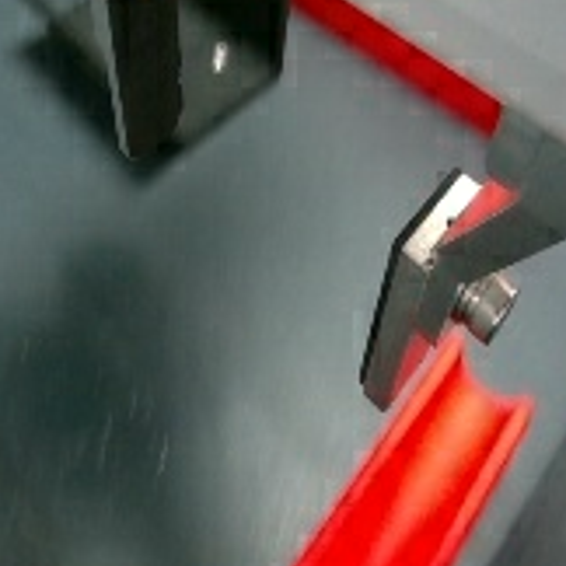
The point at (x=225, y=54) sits 322 mm from the camera.
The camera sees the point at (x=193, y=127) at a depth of 296 mm.
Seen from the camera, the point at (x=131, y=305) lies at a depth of 244 mm.
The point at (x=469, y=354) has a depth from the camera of 254 mm.
